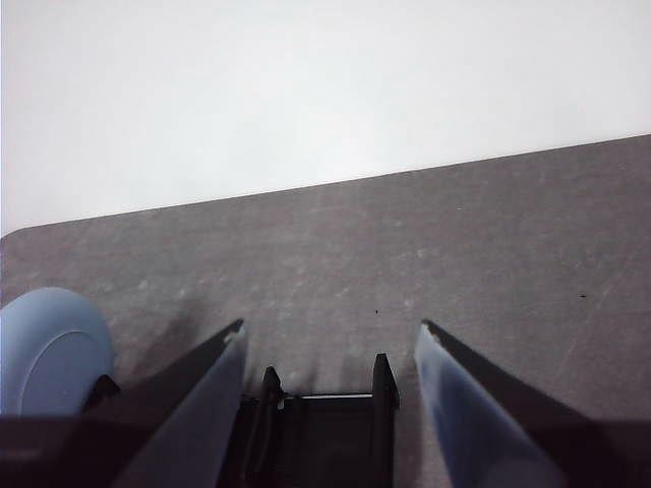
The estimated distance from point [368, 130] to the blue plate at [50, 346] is 50.6 cm.
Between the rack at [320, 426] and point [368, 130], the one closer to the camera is the rack at [320, 426].
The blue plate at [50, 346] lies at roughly 40.0 cm from the camera.
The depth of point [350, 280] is 59.8 cm.
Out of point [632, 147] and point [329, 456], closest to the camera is point [329, 456].
